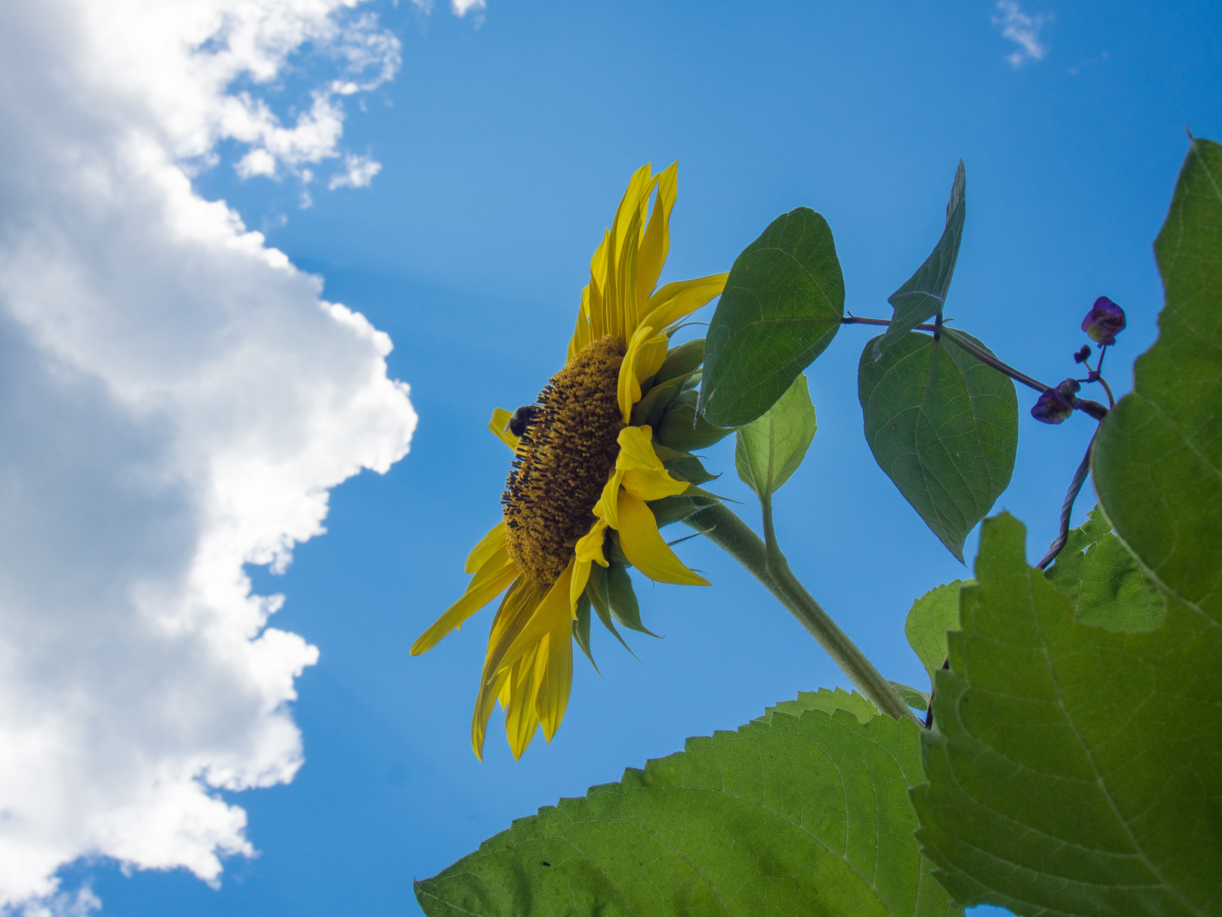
Along the viewing direction, how far away is the thick green stem at pixel (797, 600) (centimeters)? Answer in JSON. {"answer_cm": 32.6}
Judging from the image, how far is the thick green stem at pixel (797, 600) from pixel (1002, 765) (centimeters)? Answer in JSON. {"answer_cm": 17.2}
What's the depth of pixel (1112, 467) in this frame (centimeters)? Answer in JSON. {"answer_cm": 14.7}
Hey, which is nearer the camera, pixel (788, 743) or pixel (1002, 765)? Answer in JSON. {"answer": "pixel (1002, 765)"}
